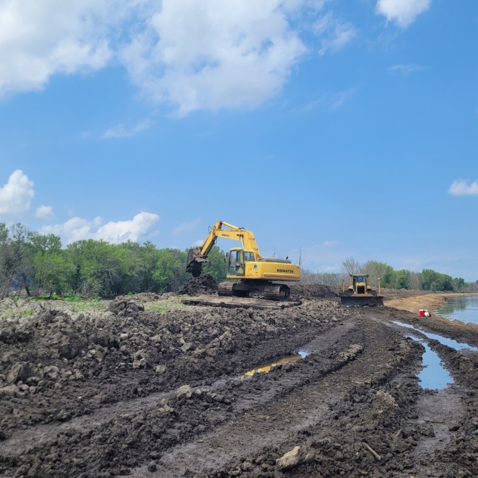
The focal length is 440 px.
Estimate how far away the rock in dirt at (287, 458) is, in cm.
468.8
